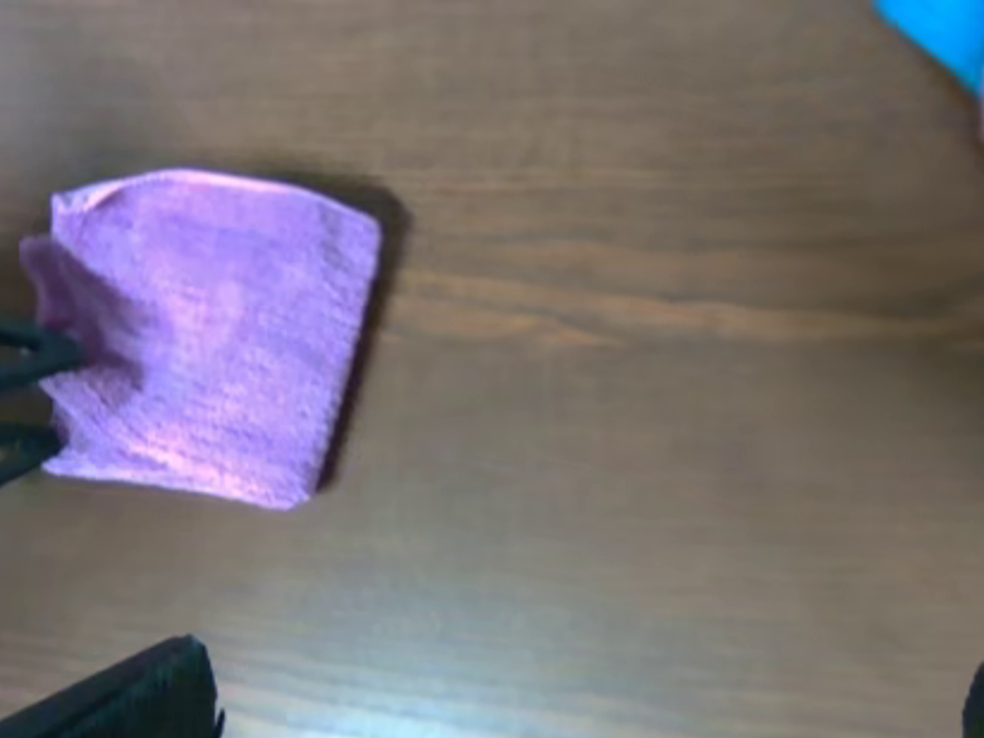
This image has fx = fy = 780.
1. Before I pick it up, is the purple cloth at (201, 271) wider than 0.06 meters? (Y/N)
Y.
2. what is distance of the blue cloth at (961, 37) to the camera
0.36 meters.
3. i need the depth for the purple cloth at (201, 271)
0.35 meters.
